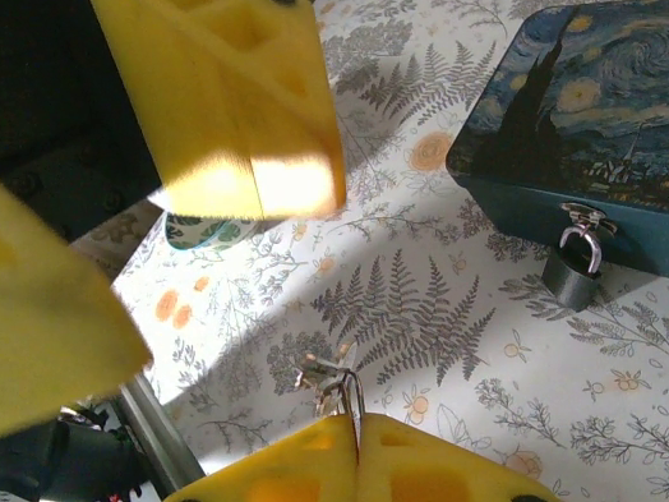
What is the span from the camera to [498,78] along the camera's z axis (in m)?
0.304

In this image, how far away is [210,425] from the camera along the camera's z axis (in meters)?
0.423

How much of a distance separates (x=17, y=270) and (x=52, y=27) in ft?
0.210

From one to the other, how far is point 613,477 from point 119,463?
0.389 metres

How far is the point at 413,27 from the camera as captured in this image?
0.521 metres

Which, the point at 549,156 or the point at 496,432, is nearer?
the point at 549,156

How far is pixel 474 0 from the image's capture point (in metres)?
0.480

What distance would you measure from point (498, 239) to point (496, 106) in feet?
0.301

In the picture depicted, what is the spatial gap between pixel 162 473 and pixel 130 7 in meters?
0.432

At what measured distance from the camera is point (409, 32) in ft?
1.708

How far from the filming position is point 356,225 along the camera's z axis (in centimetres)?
43.1

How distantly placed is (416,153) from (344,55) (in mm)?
216

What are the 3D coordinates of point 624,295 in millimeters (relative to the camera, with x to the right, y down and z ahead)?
(163, 25, 272)

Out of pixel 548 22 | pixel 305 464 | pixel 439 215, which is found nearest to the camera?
pixel 305 464

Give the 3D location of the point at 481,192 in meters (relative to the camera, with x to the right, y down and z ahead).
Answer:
(0.087, -0.035, 0.291)

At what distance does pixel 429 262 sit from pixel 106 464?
32.3 centimetres

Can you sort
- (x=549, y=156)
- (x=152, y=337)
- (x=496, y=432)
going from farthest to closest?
(x=152, y=337) > (x=496, y=432) > (x=549, y=156)

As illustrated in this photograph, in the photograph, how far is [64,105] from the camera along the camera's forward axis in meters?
0.100

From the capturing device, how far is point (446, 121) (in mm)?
424

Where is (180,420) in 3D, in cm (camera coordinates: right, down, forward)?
(-13.7, 15.2, 44.8)

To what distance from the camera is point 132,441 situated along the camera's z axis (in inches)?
18.23

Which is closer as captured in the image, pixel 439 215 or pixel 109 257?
pixel 439 215

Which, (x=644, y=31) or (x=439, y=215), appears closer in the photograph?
(x=644, y=31)
